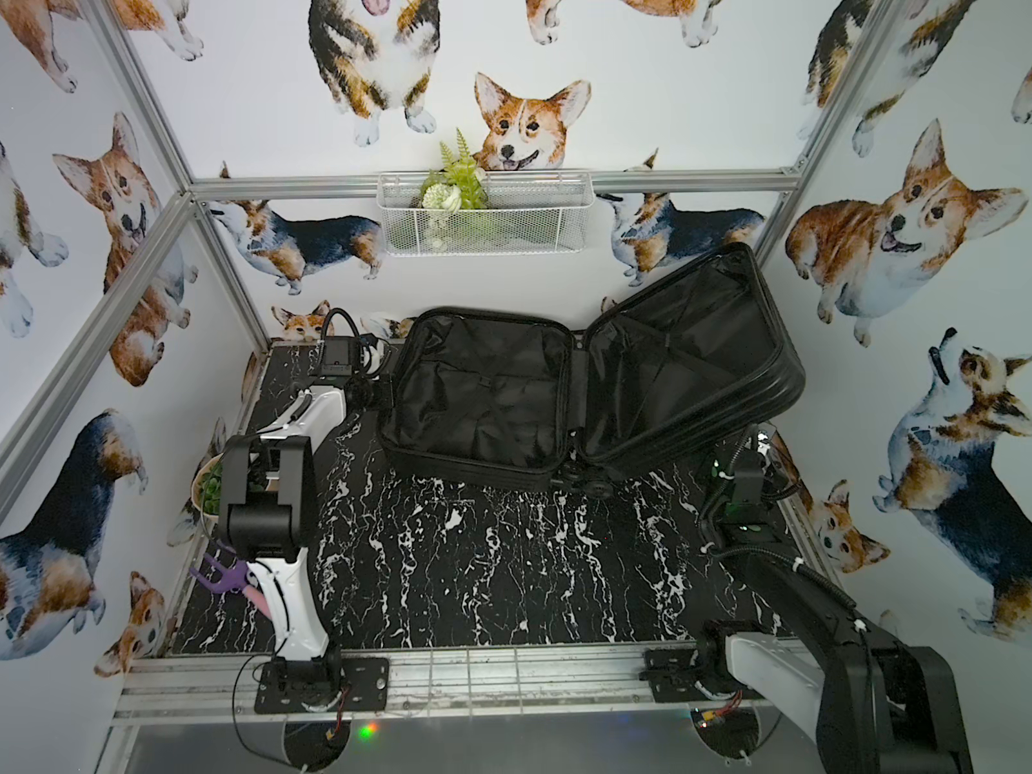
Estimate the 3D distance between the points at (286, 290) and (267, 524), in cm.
76.9
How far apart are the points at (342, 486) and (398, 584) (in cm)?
23.4
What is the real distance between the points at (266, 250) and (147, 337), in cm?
34.6
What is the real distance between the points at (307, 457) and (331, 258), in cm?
68.7
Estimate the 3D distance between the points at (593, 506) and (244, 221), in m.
0.93
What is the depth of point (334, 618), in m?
0.82
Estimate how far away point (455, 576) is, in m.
0.86
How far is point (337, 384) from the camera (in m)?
0.72
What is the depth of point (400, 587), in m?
0.85
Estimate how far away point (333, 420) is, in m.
0.69
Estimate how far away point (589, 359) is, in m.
1.05
